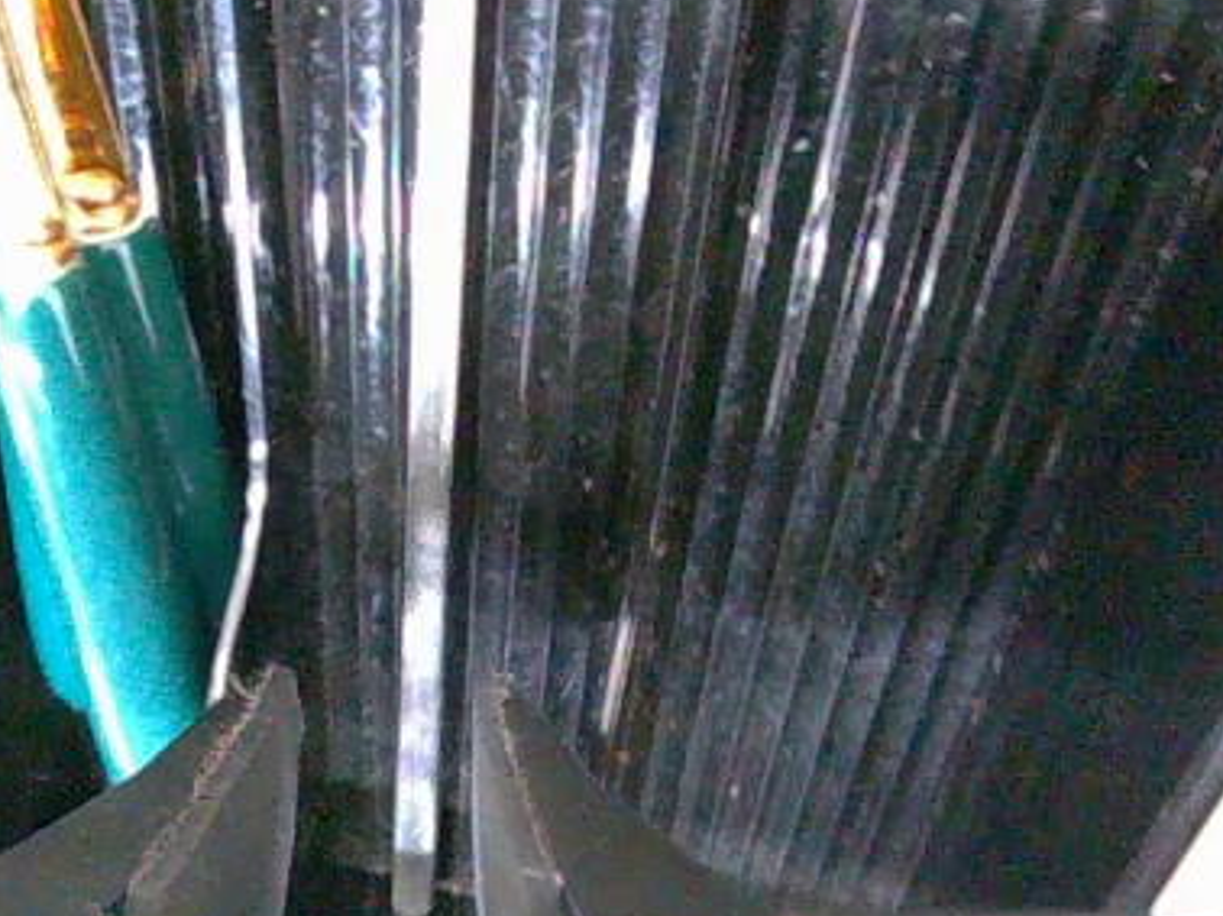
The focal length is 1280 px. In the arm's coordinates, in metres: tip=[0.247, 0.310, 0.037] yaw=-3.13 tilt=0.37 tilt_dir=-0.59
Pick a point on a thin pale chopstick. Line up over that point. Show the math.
Thin pale chopstick: pixel (435, 351)
Spot straight below the gripper: (419, 618)
Gap right in the image ≈ 0.002 m
Gap up in the image ≈ 0.040 m
Image right, in the arm's axes = (cos(yaw), sin(yaw)) = (cos(-3.13), sin(-3.13)) = (-1.000, -0.012)
Image up, in the arm's axes = (-sin(yaw), cos(yaw)) = (0.012, -1.000)
Move = gap right × image right + gap up × image up = 0.002 × (-1.000, -0.012) + 0.040 × (0.012, -1.000) = (-0.002, -0.040) m
New position = tip + move = (0.247, 0.310) + (-0.002, -0.040) = (0.245, 0.270) m
Length of the move = √((-0.002)² + (-0.040)²) = 0.040 m
Already lined up (within 0.02 m)? 0.040 ≥ 0.02, so no
